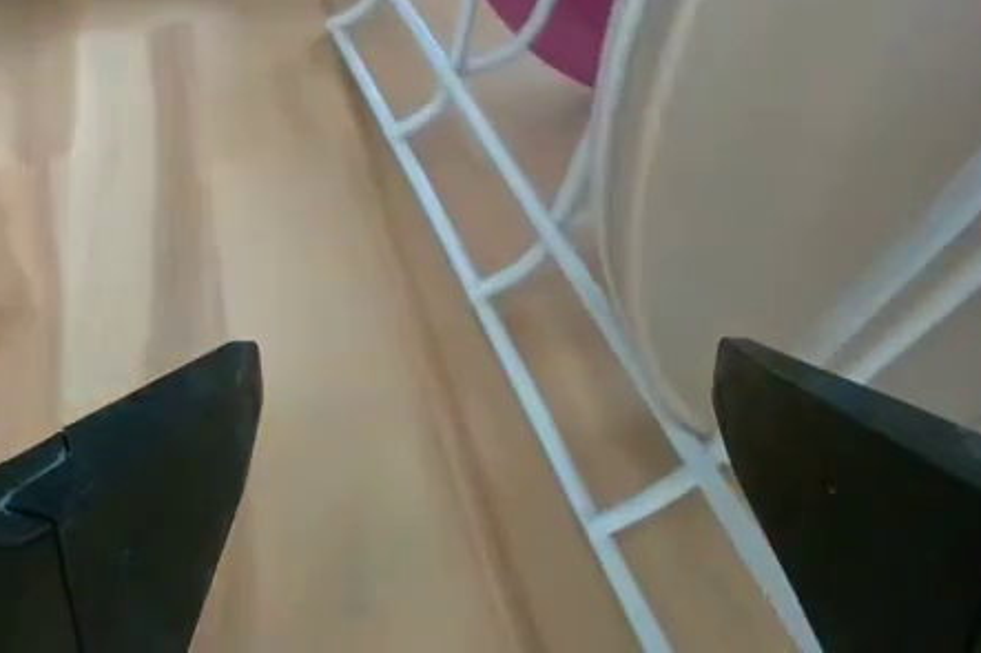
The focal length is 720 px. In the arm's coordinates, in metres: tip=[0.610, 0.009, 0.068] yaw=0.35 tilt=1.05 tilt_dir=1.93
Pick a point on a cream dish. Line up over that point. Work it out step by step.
Cream dish: at (849, 144)
Going straight down, the gripper lands at: (491, 532)
Offset right in the image ≈ 0.052 m
Offset up in the image ≈ 0.027 m
Image right, in the arm's axes = (cos(yaw), sin(yaw)) = (cos(0.35), sin(0.35)) = (0.939, 0.343)
Image up, in the arm's axes = (-sin(yaw), cos(yaw)) = (-0.343, 0.939)
Move = offset right · image right + offset up · image up = 0.052 · (0.939, 0.343) + 0.027 · (-0.343, 0.939) = (0.040, 0.043) m
Target = tip + move = (0.610, 0.009) + (0.040, 0.043) = (0.650, 0.052) m
Distance to move = √(0.040² + 0.043²) = 0.059 m
Lined up before the move (within 0.02 m)? 0.059 ≥ 0.02, so no
